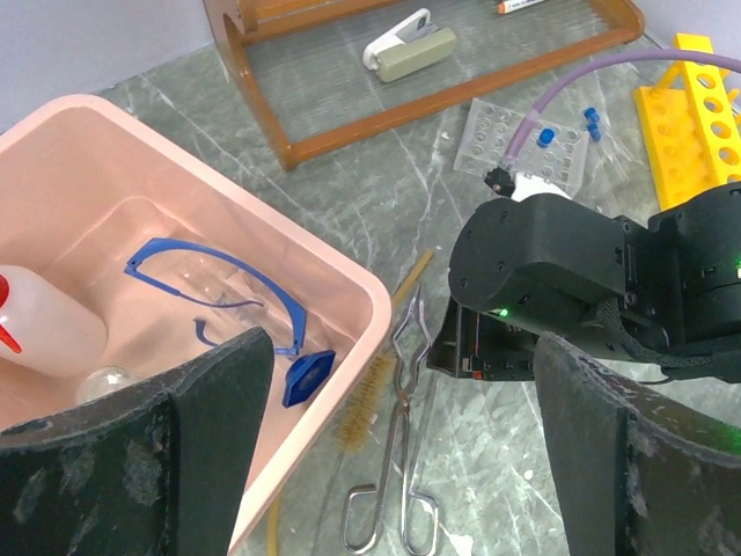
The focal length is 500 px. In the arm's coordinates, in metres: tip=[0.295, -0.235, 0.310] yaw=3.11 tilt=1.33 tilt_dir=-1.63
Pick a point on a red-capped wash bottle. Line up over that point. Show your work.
Red-capped wash bottle: pixel (37, 324)
Spot straight below the gripper: (370, 455)
Gap right in the image ≈ -0.234 m
Gap up in the image ≈ 0.068 m
Image right, in the arm's axes = (cos(yaw), sin(yaw)) = (cos(3.11), sin(3.11)) = (-1.000, 0.032)
Image up, in the arm's axes = (-sin(yaw), cos(yaw)) = (-0.032, -1.000)
Move = gap right × image right + gap up × image up = -0.234 × (-1.000, 0.032) + 0.068 × (-0.032, -1.000) = (0.232, -0.075) m
Goal = tip + move = (0.295, -0.235) + (0.232, -0.075) = (0.527, -0.310) m
Distance to move = √(0.232² + (-0.075)²) = 0.244 m
Lined up to begin with (within 0.02 m)? 0.244 ≥ 0.02, so no
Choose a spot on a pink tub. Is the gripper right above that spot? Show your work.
Pink tub: pixel (361, 290)
Spot straight below the gripper: (370, 455)
Gap right in the image ≈ -0.015 m
Gap up in the image ≈ 0.085 m
Image right, in the arm's axes = (cos(yaw), sin(yaw)) = (cos(3.11), sin(3.11)) = (-1.000, 0.032)
Image up, in the arm's axes = (-sin(yaw), cos(yaw)) = (-0.032, -1.000)
Move = gap right × image right + gap up × image up = -0.015 × (-1.000, 0.032) + 0.085 × (-0.032, -1.000) = (0.012, -0.085) m
Goal = tip + move = (0.295, -0.235) + (0.012, -0.085) = (0.307, -0.320) m
Distance to move = √(0.012² + (-0.085)²) = 0.086 m
Lined up (within 0.02 m)? 0.086 ≥ 0.02, so no
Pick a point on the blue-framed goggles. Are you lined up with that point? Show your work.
Blue-framed goggles: pixel (217, 278)
Spot straight below the gripper: (370, 455)
Gap right in the image ≈ -0.147 m
Gap up in the image ≈ 0.146 m
Image right, in the arm's axes = (cos(yaw), sin(yaw)) = (cos(3.11), sin(3.11)) = (-1.000, 0.032)
Image up, in the arm's axes = (-sin(yaw), cos(yaw)) = (-0.032, -1.000)
Move = gap right × image right + gap up × image up = -0.147 × (-1.000, 0.032) + 0.146 × (-0.032, -1.000) = (0.142, -0.151) m
Goal = tip + move = (0.295, -0.235) + (0.142, -0.151) = (0.437, -0.386) m
Distance to move = √(0.142² + (-0.151)²) = 0.207 m
Lined up (within 0.02 m)? 0.207 ≥ 0.02, so no
